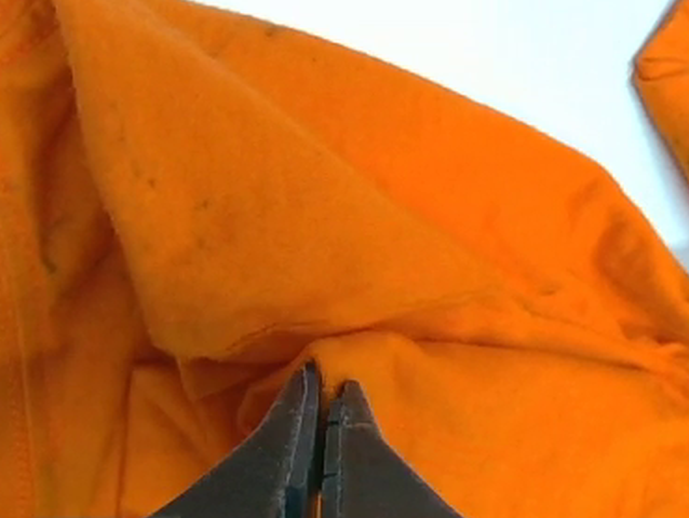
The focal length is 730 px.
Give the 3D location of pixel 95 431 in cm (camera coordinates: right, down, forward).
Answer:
(-5.6, 3.9, 16.3)

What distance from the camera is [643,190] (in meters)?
0.24

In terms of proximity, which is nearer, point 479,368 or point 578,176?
point 479,368

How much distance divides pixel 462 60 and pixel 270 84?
6.1 cm

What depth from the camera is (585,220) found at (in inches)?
8.78

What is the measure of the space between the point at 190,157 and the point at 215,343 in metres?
0.04

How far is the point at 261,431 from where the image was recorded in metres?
0.11

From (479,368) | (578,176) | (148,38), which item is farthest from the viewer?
(578,176)

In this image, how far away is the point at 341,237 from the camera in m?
0.15

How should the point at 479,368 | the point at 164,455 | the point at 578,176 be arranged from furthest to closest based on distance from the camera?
the point at 578,176
the point at 479,368
the point at 164,455

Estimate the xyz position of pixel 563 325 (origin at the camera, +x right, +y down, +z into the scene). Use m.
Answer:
(0.065, 0.020, 0.213)

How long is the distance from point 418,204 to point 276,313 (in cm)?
6.0

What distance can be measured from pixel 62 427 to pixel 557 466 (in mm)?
138

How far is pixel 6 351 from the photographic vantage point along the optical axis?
0.489 ft

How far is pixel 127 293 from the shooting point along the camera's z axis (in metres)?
0.16

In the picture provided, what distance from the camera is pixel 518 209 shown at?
211mm

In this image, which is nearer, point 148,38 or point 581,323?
point 148,38

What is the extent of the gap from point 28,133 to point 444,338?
10.9 cm

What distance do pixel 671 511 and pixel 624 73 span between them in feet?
0.48

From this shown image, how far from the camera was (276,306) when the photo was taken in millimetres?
151

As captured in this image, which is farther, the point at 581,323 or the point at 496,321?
the point at 581,323

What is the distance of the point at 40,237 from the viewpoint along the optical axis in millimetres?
148

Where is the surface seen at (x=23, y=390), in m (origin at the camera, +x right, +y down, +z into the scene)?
(-0.067, 0.028, 0.152)
